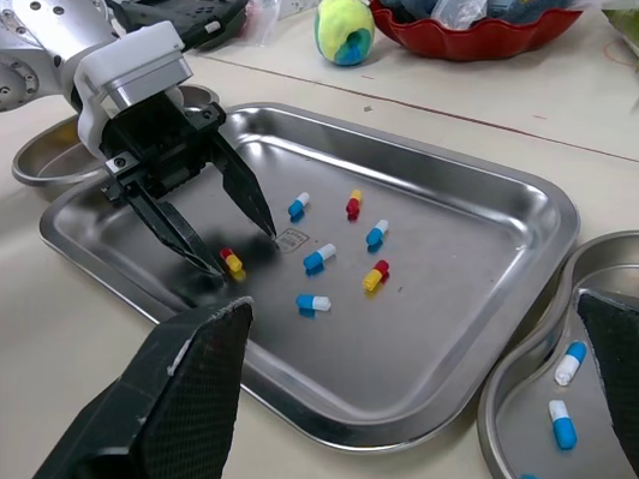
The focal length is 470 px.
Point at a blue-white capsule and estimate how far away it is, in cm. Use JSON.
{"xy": [565, 430], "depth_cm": 18.8}
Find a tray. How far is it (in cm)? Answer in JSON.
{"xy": [369, 376], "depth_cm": 22.3}
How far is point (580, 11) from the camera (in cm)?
44.3
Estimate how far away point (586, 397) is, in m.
0.20
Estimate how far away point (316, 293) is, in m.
0.27
